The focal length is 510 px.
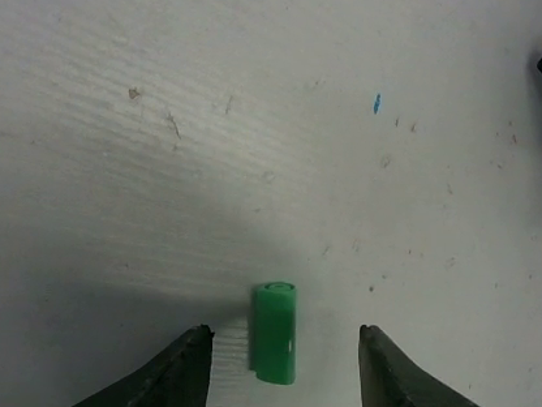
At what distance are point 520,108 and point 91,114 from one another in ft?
0.53

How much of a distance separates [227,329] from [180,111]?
0.07 metres

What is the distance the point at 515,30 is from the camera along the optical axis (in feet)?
0.64

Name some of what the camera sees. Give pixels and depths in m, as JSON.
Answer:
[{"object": "counter", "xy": [90, 129], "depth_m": 0.130}, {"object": "green cap", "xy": [275, 331], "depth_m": 0.153}]

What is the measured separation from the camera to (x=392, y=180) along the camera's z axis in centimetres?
17.6

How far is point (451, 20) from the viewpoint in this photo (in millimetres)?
178

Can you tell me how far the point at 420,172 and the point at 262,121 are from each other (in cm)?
6.5

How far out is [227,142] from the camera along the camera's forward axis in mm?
146

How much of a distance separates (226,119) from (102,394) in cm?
8.0

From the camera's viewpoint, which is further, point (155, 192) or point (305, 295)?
point (305, 295)

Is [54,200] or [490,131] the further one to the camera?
[490,131]

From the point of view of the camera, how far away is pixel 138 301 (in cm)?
14.0

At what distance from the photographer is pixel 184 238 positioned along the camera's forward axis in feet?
0.47

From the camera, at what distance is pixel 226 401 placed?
0.514 feet

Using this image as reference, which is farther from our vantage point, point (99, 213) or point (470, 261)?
point (470, 261)

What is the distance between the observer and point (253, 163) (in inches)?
5.93

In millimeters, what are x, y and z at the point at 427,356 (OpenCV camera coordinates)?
(64, 62, 197)

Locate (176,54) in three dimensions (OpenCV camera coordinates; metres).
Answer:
(-0.024, -0.038, 0.137)
